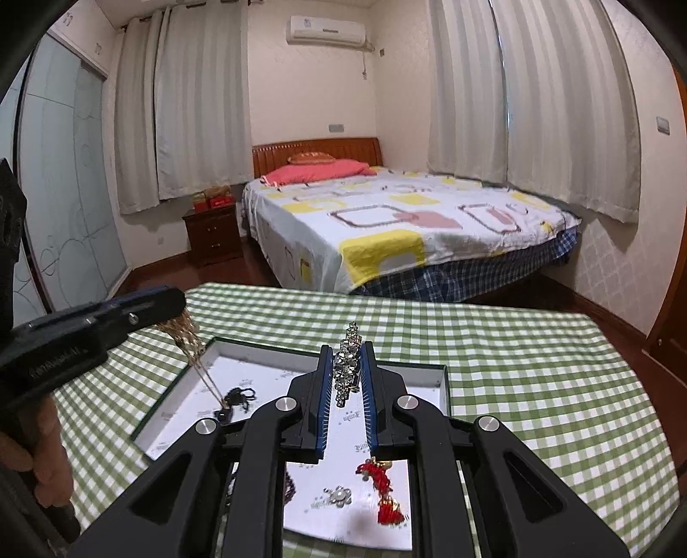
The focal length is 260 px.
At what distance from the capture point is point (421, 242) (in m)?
0.611

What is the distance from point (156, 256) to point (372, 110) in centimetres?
275.0

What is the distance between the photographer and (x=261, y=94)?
1.925m

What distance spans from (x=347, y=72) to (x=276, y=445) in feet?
10.343

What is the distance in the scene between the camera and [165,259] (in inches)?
83.28

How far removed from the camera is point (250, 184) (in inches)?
80.52

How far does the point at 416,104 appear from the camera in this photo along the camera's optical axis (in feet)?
6.270

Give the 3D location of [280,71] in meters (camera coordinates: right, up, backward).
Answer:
(-0.662, 2.132, -1.880)

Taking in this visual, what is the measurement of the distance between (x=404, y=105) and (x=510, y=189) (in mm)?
1407

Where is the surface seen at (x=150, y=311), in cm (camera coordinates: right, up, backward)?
(-10.3, -1.3, -11.0)

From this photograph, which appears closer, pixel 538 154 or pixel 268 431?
pixel 268 431

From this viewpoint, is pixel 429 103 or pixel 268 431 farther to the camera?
pixel 429 103

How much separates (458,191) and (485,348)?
1135 mm

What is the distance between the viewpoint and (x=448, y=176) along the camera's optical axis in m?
1.831

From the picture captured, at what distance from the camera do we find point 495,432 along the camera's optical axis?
0.060 m

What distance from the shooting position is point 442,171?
73.50 inches
